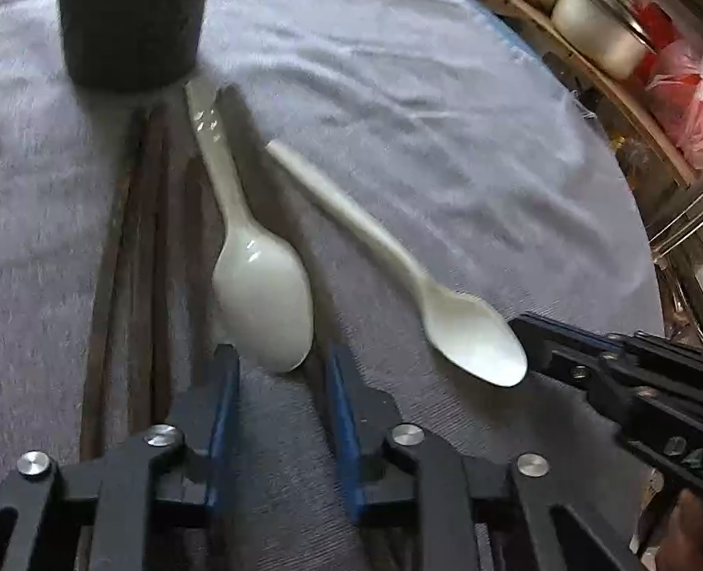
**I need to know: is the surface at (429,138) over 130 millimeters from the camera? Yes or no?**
yes

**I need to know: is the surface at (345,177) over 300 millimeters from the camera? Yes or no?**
no

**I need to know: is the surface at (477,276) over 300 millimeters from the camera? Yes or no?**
no

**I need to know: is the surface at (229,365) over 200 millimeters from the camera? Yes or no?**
no

